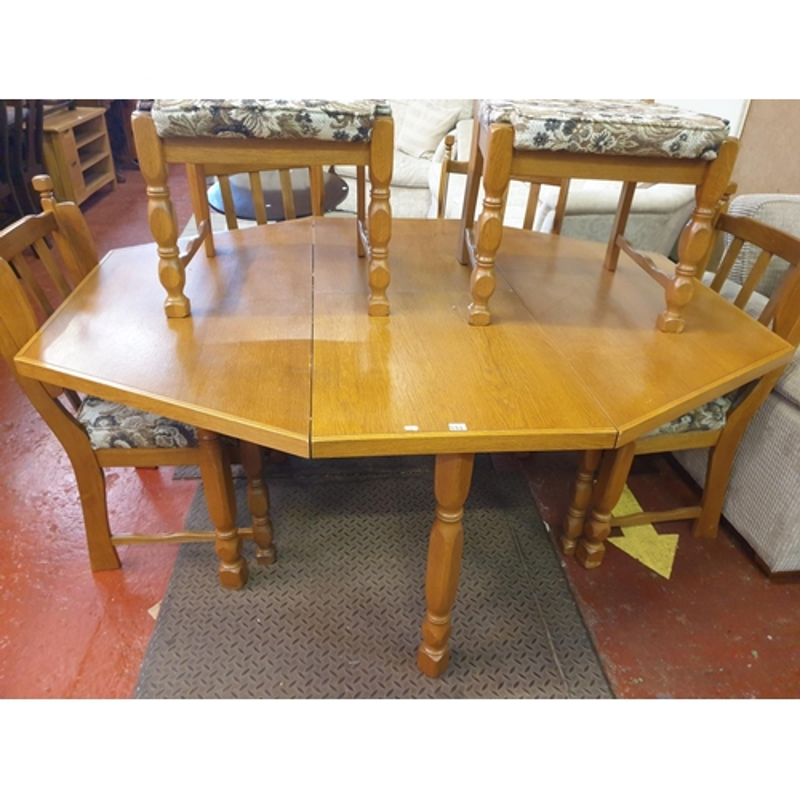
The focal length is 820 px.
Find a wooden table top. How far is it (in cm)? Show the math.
Location: (407, 359)
Edge pixels: (36, 340), (791, 352)
Size in the image = sqrt((791 - 36)^2 + (352 - 340)^2) = 755 px
True size ≈ 160.4 cm
Depth = focal length * true size / size in the image = 820 * 160.4 / 755 = 174.2 cm
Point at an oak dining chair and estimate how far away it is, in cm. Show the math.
Location: (596, 157)
Edge pixels: (468, 180), (730, 176)
Size in the image = sqrt((730 - 468)^2 + (180 - 176)^2) = 262 px
True size ≈ 53.3 cm
Depth = focal length * true size / size in the image = 820 * 53.3 / 262 = 166.8 cm
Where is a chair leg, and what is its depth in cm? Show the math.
Location: (160, 215)
Edge pixels: (143, 114), (180, 317)
Size in the image = sqrt((180 - 143)^2 + (317 - 114)^2) = 206 px
True size ≈ 42.4 cm
Depth = focal length * true size / size in the image = 820 * 42.4 / 206 = 168.8 cm
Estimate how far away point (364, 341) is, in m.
1.76
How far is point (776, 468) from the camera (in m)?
2.08
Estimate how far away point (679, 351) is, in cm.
180.6
